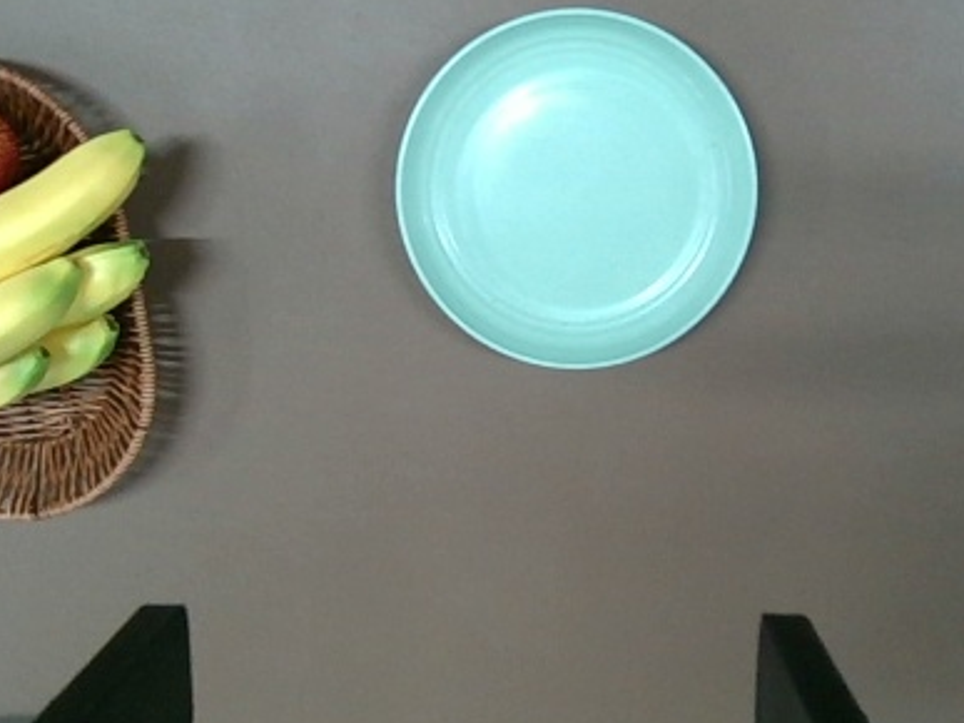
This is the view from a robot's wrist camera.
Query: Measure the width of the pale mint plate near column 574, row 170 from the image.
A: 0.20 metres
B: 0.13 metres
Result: A
